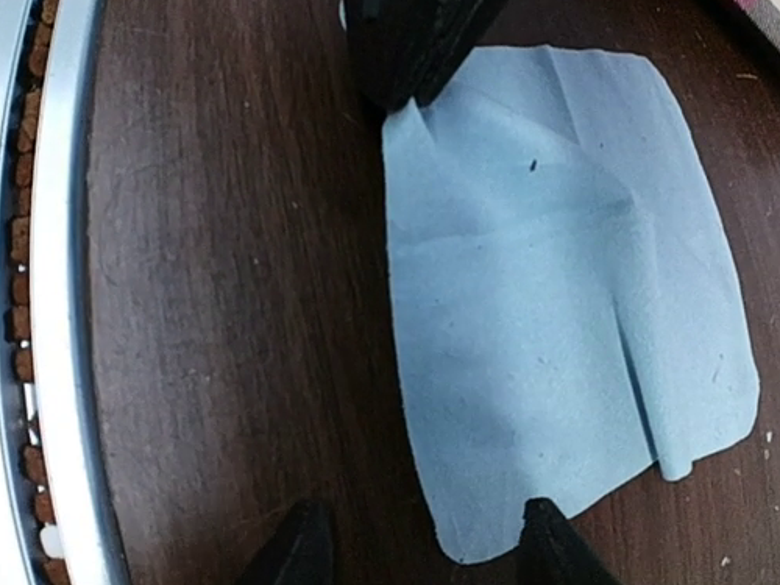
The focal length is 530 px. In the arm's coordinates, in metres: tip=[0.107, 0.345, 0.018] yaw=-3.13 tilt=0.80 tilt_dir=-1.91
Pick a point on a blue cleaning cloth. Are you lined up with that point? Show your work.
Blue cleaning cloth: at (571, 323)
Spot straight below the gripper: (406, 515)
Gap right in the picture ≈ 0.044 m
Gap up in the picture ≈ 0.043 m
Picture right, in the arm's axes = (cos(yaw), sin(yaw)) = (cos(-3.13), sin(-3.13)) = (-1.000, -0.012)
Picture up, in the arm's axes = (-sin(yaw), cos(yaw)) = (0.012, -1.000)
Move = gap right × picture right + gap up × picture up = 0.044 × (-1.000, -0.012) + 0.043 × (0.012, -1.000) = (-0.043, -0.044) m
Goal = tip + move = (0.107, 0.345) + (-0.043, -0.044) = (0.064, 0.301) m
Length of the move = √((-0.043)² + (-0.044)²) = 0.062 m
Lined up (within 0.02 m)? 0.062 ≥ 0.02, so no
